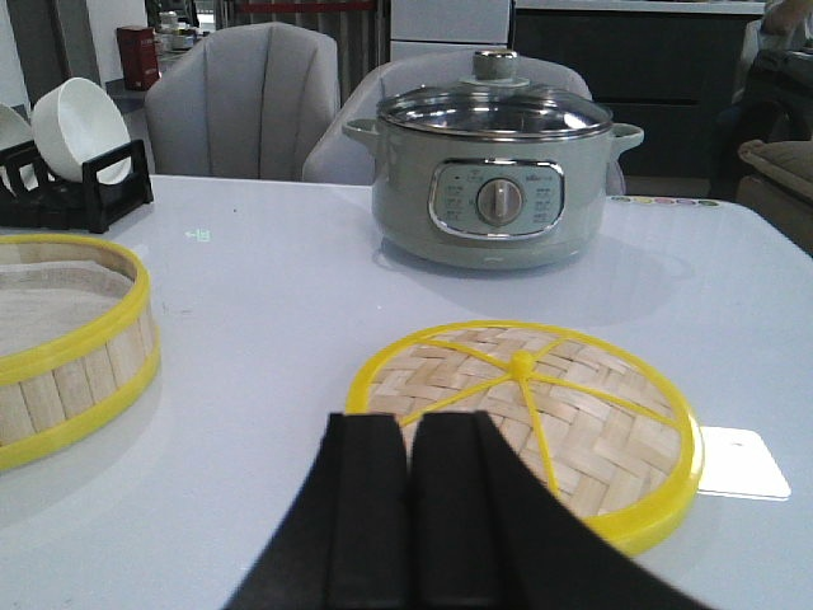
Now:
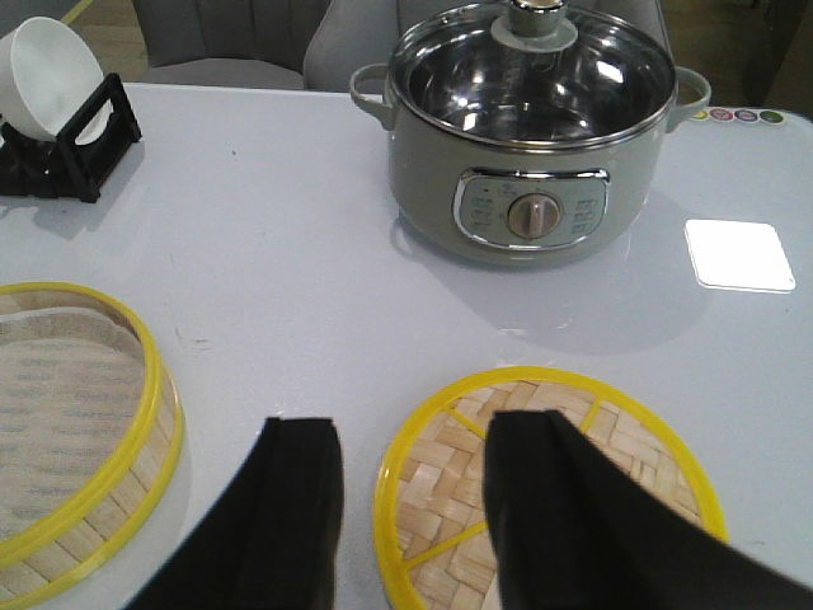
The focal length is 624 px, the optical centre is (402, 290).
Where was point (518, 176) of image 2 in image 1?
[485, 162]
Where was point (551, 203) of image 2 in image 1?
[514, 188]
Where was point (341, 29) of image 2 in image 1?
[336, 142]
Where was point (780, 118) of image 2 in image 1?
[716, 204]
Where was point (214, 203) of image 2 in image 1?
[211, 238]
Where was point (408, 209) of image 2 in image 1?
[389, 225]
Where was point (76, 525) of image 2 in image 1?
[44, 375]
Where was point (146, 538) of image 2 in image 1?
[108, 433]
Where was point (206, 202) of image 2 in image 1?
[204, 237]
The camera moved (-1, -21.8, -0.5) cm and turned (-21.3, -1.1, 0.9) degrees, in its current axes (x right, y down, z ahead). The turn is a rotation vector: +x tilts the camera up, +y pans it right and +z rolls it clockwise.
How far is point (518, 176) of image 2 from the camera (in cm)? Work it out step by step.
Same point in image 1: (485, 162)
Lens distortion: small
Without the rotation = (485, 162) rotated by (21.3, 1.1, -0.9) degrees = (508, -116)
Shift in y = -116 - 176 = -292 px
Pixels from centre = -116 - 290 = -406 px
Depth = (focal length * move down - pixels from centre * move ahead) / shift = (624 * (-21.8) - (-406) * (-0.5)) / (-292) = (-13603.2 - 203) / (-292) = -13806.2 / (-292) = 47.3 cm
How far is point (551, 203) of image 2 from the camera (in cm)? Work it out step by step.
Same point in image 1: (514, 188)
Lens distortion: small
Without the rotation = (514, 188) rotated by (21.3, 1.1, -0.9) degrees = (540, -82)
Shift in y = -82 - 203 = -285 px
Pixels from centre = -82 - 290 = -372 px
Depth = (focal length * move down - pixels from centre * move ahead) / shift = (624 * (-21.8) - (-372) * (-0.5)) / (-285) = (-13603.2 - 186) / (-285) = -13789.2 / (-285) = 48.4 cm
